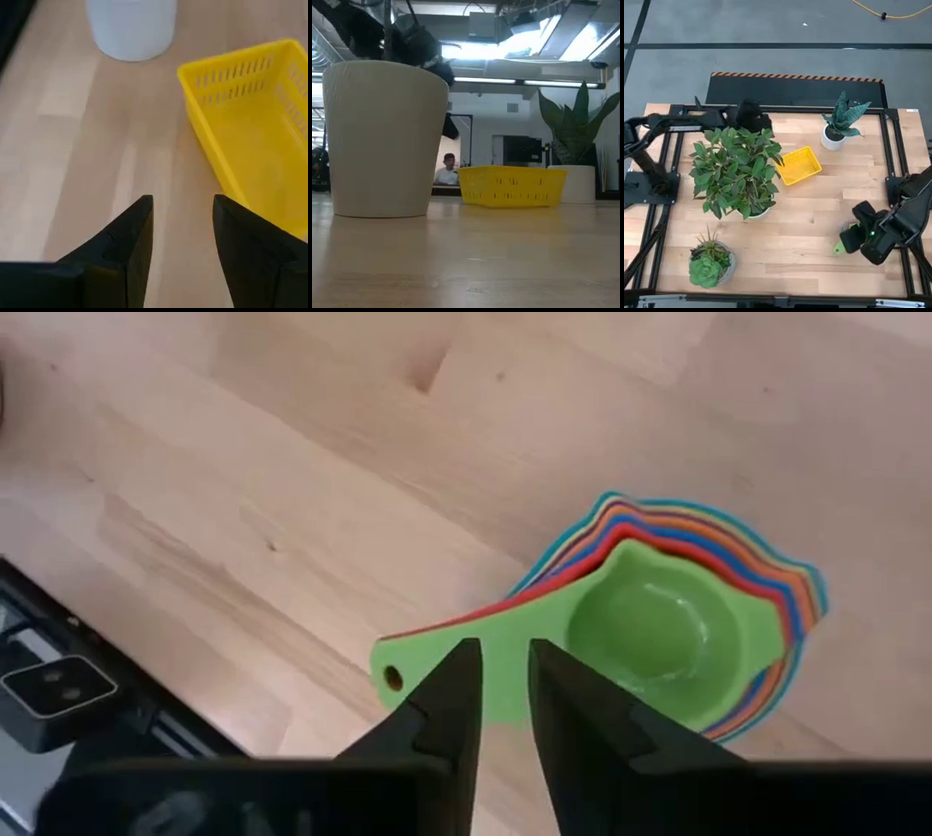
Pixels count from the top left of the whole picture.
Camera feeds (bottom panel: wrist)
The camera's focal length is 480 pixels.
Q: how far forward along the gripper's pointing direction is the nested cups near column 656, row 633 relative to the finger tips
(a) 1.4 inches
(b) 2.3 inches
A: (a) 1.4 inches
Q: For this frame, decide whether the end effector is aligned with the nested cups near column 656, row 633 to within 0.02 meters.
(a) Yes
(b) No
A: (b) No
